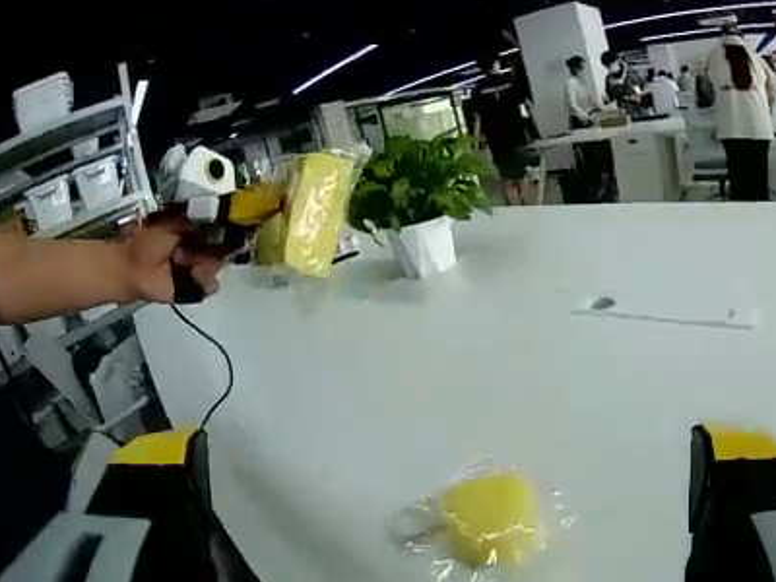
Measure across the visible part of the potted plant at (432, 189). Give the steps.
True size ~ 28.0 cm
Edge pixels: (388, 237), (473, 146)
Size in the image = sqrt((473 - 388)**2 + (237 - 146)**2) = 125 px
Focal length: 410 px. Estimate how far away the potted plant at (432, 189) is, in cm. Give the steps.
Distance from the camera = focal length * true size / size in the image = 410 * 28.0 / 125 = 91.8 cm
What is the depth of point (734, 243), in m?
0.68
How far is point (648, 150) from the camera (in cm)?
277.3
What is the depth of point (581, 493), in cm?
30.8
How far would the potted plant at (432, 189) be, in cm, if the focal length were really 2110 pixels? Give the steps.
Distance from the camera = focal length * true size / size in the image = 2110 * 28.0 / 125 = 472.6 cm
